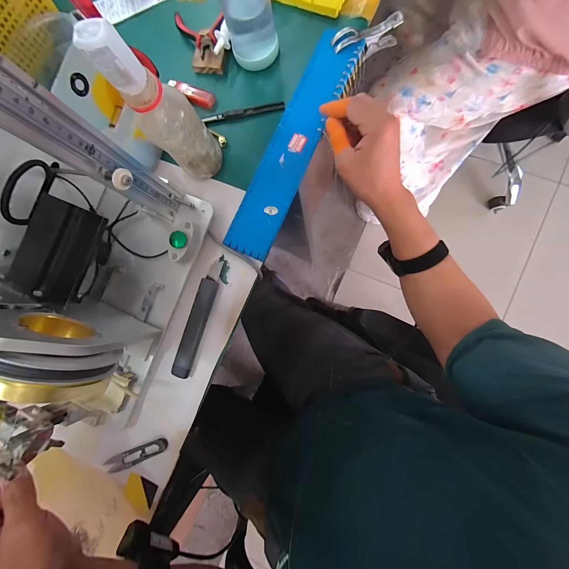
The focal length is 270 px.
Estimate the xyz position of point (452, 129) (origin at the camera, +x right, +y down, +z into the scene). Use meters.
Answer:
(0.437, -0.404, 0.710)

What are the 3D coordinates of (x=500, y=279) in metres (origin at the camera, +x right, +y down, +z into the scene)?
(0.839, -0.020, 1.057)

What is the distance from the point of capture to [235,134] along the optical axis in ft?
1.36

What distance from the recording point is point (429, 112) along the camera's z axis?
68.5cm

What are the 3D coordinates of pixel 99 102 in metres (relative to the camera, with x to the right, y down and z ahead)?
(-0.270, -0.265, 0.398)

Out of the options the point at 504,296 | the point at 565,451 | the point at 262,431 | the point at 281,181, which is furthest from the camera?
the point at 504,296

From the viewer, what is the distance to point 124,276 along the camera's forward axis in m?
0.40

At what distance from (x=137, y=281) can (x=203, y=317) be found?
0.11 m

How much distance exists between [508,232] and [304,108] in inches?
41.33

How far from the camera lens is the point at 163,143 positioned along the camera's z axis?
1.042 feet

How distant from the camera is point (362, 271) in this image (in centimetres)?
109.6

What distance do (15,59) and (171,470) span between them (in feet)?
2.30

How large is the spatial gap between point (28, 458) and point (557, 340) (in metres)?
1.47

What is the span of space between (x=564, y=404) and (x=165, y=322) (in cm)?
42.3

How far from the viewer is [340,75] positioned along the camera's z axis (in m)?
0.39

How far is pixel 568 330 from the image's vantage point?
3.229 ft

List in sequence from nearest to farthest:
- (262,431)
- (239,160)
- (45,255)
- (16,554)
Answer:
(16,554)
(45,255)
(239,160)
(262,431)

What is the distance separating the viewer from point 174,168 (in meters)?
0.43

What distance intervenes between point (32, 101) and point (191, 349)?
300 millimetres

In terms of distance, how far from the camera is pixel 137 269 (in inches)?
15.82

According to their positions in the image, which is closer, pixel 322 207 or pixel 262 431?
pixel 262 431

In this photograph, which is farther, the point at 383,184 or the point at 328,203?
the point at 328,203

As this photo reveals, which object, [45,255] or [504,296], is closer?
[45,255]
